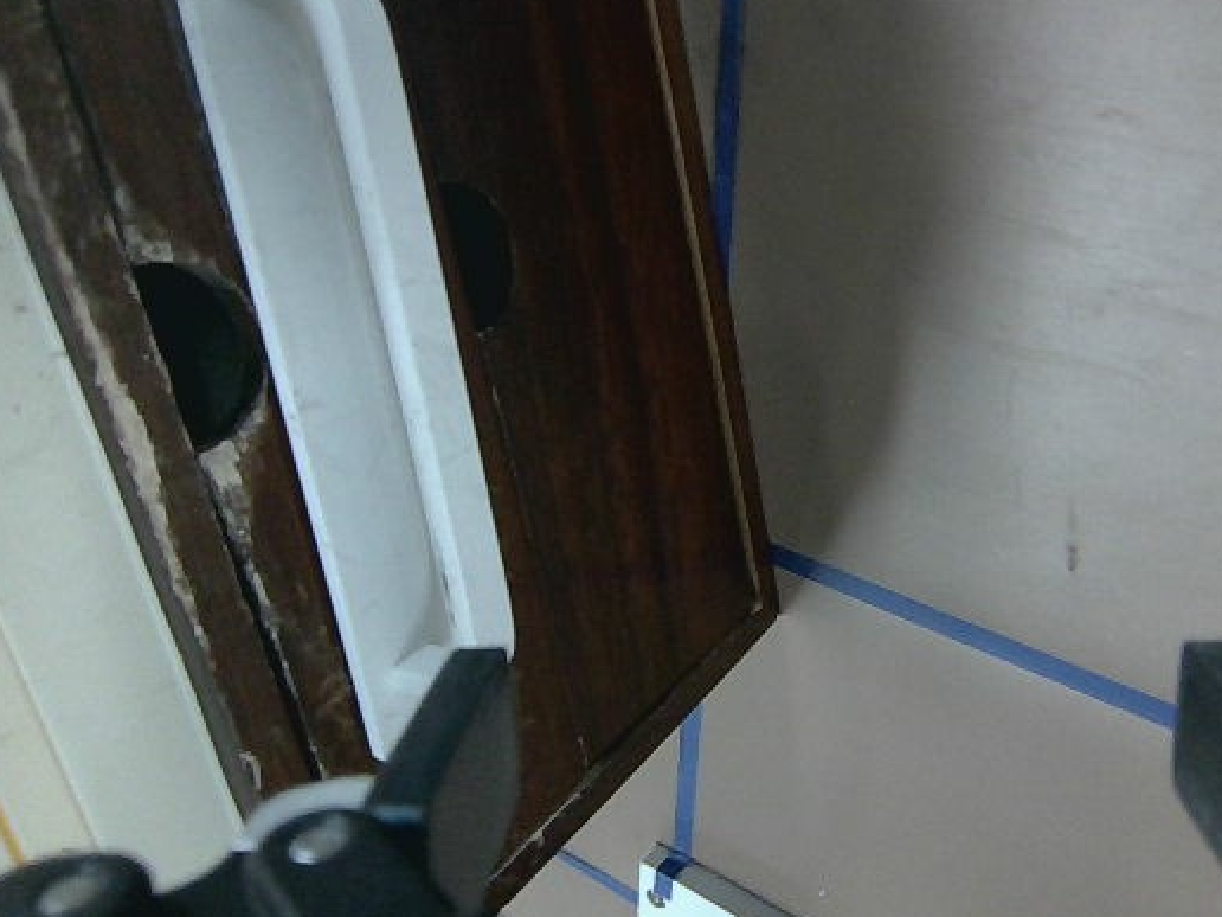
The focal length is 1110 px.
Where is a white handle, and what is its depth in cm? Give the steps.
Position in the image: (283, 20)
Endpoints: (256, 308), (438, 262)
Apparent size = sqrt((438 - 256)^2 + (308 - 262)^2) = 188 px
Real size ≈ 3.9 cm
Distance from the camera = focal length * real size / apparent size = 1110 * 3.9 / 188 = 23.0 cm
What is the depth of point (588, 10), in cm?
31.3
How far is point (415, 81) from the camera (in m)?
0.263
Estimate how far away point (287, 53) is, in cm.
22.1
